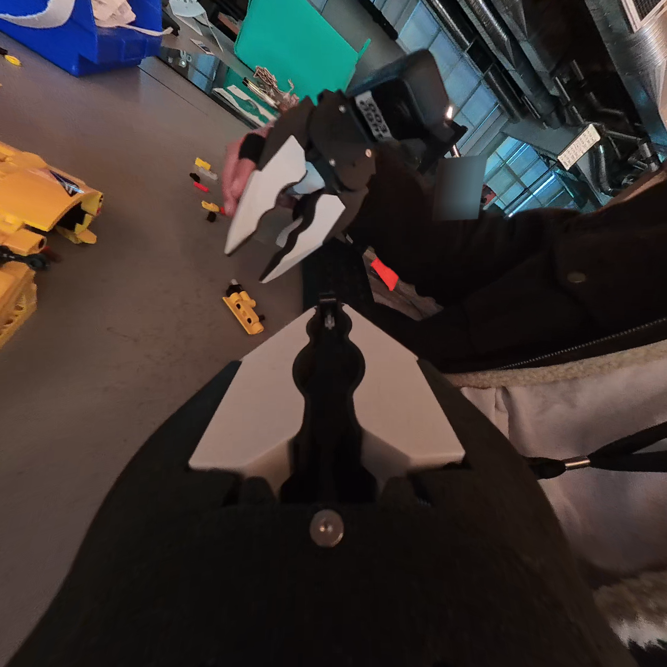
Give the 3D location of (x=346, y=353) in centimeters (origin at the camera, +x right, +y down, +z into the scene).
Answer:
(1.2, 1.8, 25.4)

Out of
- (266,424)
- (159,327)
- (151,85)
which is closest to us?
(266,424)

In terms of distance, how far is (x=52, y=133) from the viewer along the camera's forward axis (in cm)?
23.8

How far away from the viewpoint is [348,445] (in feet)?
0.63

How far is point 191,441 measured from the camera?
0.225 feet

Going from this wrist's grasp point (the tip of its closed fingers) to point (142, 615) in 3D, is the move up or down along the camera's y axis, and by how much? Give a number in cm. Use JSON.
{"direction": "down", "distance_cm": 5.5}

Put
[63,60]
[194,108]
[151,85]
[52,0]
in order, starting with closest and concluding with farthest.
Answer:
1. [52,0]
2. [63,60]
3. [151,85]
4. [194,108]

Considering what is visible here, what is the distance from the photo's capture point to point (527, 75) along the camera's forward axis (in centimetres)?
445.7

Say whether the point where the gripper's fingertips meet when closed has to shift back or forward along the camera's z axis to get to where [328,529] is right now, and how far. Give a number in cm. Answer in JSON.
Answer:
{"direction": "back", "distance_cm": 10.1}

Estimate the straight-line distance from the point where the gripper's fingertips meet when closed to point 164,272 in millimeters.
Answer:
150

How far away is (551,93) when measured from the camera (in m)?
4.53

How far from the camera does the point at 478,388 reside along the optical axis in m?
0.31

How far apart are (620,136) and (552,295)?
5886 millimetres

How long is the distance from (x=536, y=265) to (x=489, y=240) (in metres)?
0.08

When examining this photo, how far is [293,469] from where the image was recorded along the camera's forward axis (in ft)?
0.24

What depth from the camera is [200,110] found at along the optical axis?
47.5cm

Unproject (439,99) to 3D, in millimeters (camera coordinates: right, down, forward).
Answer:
(67, -148, 177)

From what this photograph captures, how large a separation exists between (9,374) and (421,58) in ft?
0.89

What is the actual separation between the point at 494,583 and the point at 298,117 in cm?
26.9

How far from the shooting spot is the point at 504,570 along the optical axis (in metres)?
0.04

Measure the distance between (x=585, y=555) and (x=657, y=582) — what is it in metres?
0.06

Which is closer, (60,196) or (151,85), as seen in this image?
(60,196)

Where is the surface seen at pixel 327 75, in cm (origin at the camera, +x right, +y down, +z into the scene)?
(-2.4, -96.0, 104.2)

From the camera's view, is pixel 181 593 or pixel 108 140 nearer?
pixel 181 593

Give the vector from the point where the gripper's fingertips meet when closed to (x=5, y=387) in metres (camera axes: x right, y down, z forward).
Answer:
(-0.147, 0.039, -0.028)

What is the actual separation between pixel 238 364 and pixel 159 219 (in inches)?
9.04
